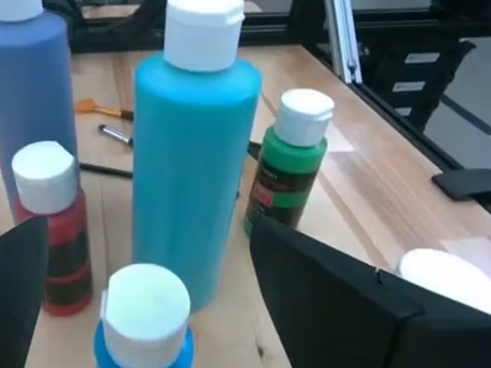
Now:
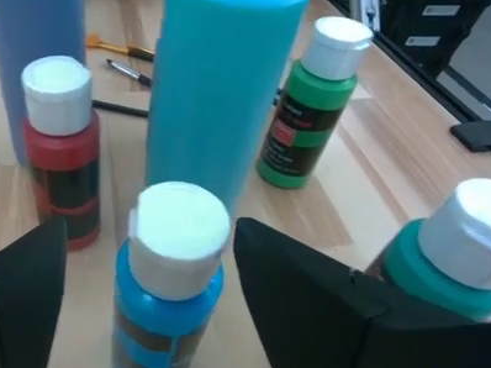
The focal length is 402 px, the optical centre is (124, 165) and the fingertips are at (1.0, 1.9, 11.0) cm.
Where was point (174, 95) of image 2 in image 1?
[147, 176]
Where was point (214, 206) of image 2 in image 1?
[176, 287]
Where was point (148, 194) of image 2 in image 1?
[119, 275]
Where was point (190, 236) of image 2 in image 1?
[155, 316]
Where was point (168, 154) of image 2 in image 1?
[150, 228]
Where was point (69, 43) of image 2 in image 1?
[57, 125]
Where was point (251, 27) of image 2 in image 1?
[208, 121]
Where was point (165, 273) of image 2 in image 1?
[135, 351]
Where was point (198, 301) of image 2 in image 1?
out of view
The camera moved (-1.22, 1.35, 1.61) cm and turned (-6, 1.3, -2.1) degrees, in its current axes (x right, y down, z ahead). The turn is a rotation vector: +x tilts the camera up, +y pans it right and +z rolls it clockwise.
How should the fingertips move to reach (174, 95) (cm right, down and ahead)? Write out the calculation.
Same point in image 1: (147, 176)
Lens distortion: small
Corrected for the turn = (147, 176) rotated by (6, -1.3, 2.1) degrees = (138, 135)
Parallax in y = 135 - 95 = 40 px
Pixels from centre = 135 - 165 = -30 px
Depth = (focal length * move down - pixels from centre * move ahead) / parallax = (402 * 1.35 - (-30) * 1.61) / 40 = (542.7 - (-48.3)) / 40 = 591 / 40 = 14.8 cm
Right of the camera = (x - centre x) * depth / focal length = (174 - 124) * 14.8 / 402 = 1.8 cm
Down from the camera = (y - centre y) * depth / focal length = (95 - 165) * 14.8 / 402 = -2.6 cm
Offset = (right, down, depth) - fingertips = (1.8, -2.6, 14.8) - (1.0, 1.9, 11.0) = (0.8, -4.5, 3.8) cm
Is that point where the fingertips would close? no
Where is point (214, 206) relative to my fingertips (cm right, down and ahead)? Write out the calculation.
Same point in image 1: (176, 287)
Lens distortion: small
Corrected for the turn = (176, 287) rotated by (6, -1.3, 2.1) degrees = (162, 244)
Parallax in x = 162 - 214 = -52 px
Pixels from centre = 162 - 124 = 38 px
Depth = (focal length * move right - pixels from centre * move ahead) / parallax = (402 * (-1.22) - 38 * 1.61) / (-52) = (-490.44 - 61.18) / (-52) = -551.62 / (-52) = 10.6 cm
Right of the camera = (x - centre x) * depth / focal length = (214 - 124) * 10.6 / 402 = 2.4 cm
Down from the camera = (y - centre y) * depth / focal length = (206 - 165) * 10.6 / 402 = 1.1 cm
Offset = (right, down, depth) - fingertips = (2.4, 1.1, 10.6) - (1.0, 1.9, 11.0) = (1.4, -0.8, -0.4) cm
Is that point where the fingertips would close? yes
